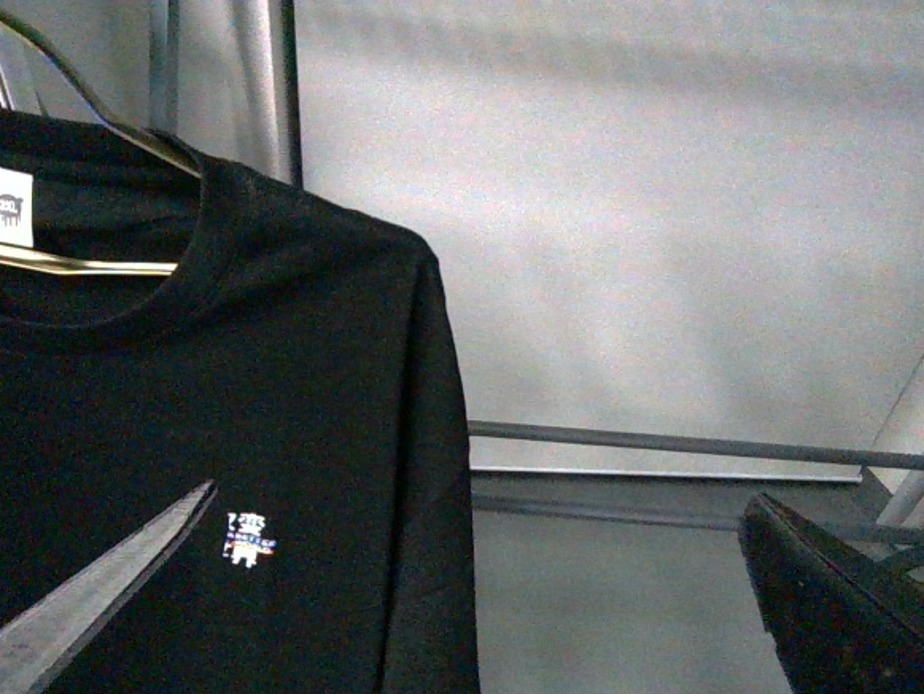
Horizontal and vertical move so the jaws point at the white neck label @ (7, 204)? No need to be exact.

0.19 m left, then 0.00 m up

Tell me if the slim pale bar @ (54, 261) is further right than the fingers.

no

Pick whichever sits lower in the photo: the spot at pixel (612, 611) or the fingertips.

the spot at pixel (612, 611)

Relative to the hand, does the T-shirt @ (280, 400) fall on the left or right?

left

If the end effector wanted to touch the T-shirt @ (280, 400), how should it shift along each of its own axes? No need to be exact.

0.08 m left, then 0.10 m down, then 0.20 m forward

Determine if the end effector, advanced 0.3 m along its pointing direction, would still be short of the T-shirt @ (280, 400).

no

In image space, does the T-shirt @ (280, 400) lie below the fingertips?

no

